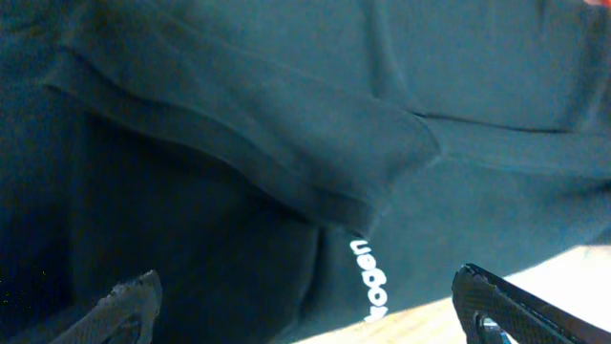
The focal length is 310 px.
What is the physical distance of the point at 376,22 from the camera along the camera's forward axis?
221 mm

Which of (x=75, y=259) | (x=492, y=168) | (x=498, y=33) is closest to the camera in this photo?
(x=75, y=259)

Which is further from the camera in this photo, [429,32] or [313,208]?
[429,32]

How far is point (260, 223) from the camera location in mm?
147

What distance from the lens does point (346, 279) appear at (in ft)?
0.50

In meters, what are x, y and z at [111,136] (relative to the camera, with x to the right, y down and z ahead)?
(-0.083, -0.015, 0.129)

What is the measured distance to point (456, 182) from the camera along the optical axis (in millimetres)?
209

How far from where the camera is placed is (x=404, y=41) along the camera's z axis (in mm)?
229

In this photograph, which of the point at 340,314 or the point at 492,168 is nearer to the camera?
the point at 340,314

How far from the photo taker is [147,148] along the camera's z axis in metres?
0.13

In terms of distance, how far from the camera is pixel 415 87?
223mm

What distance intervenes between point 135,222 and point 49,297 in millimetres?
36

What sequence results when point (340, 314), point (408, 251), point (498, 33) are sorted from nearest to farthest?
1. point (340, 314)
2. point (408, 251)
3. point (498, 33)

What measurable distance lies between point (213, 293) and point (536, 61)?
1.179ft

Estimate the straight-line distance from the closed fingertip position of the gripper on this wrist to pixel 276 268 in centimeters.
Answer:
5.1

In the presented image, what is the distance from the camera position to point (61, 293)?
0.11 m

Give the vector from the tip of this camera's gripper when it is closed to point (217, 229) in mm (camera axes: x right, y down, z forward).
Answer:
(-40, -8, 44)

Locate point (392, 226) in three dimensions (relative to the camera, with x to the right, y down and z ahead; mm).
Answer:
(49, 31, 179)

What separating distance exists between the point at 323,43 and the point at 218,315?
0.535 ft

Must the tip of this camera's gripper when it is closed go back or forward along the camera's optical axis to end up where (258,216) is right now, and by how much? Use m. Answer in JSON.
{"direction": "forward", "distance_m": 0.052}

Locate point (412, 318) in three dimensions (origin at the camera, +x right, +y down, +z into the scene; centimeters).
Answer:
(5.9, 8.2, 17.3)

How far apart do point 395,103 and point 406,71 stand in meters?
0.03

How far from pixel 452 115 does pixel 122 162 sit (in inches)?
8.53

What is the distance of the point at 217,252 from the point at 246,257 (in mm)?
13

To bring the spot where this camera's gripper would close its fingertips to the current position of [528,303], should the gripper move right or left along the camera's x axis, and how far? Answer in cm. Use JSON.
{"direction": "right", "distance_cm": 5.1}

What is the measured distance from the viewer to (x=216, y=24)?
16.6cm

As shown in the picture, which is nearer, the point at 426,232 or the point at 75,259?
the point at 75,259
